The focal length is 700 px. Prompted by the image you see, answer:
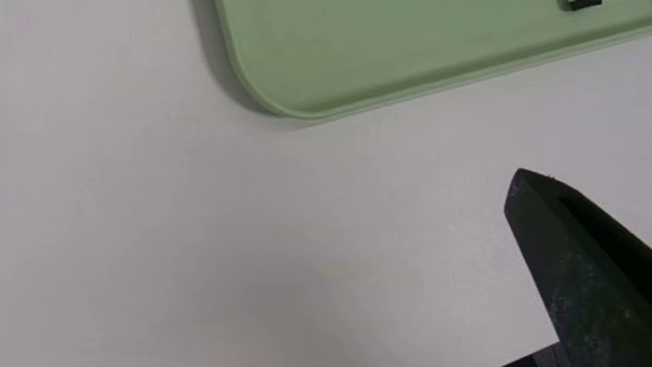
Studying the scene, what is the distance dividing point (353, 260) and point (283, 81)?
0.086 m

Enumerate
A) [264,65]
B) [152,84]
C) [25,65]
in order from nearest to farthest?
1. [25,65]
2. [152,84]
3. [264,65]

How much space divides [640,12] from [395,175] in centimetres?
17.4

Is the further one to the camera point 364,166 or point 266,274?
point 364,166

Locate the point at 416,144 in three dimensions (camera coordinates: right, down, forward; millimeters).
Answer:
(41, -18, 338)

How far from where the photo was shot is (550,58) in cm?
37.2

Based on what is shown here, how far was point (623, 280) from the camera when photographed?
10.6cm

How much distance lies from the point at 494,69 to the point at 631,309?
26.2 centimetres

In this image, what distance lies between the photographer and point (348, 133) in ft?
1.051

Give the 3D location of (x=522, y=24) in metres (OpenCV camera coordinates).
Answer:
(0.094, -0.078, 0.366)

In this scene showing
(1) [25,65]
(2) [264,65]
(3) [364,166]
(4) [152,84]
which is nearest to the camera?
(1) [25,65]

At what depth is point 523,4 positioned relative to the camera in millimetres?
366

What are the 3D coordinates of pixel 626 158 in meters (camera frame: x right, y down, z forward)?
(0.155, -0.012, 0.400)

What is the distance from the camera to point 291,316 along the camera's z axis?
11.98 inches

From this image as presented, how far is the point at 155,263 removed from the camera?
276 mm

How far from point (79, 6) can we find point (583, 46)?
0.249 meters

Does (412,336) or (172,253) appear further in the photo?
(412,336)

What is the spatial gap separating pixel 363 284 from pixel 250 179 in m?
0.073

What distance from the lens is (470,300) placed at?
13.79 inches

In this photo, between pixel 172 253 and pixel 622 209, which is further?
pixel 622 209

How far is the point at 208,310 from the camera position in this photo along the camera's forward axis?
0.286 meters

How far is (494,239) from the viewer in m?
0.358

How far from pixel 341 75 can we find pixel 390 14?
3.9 cm
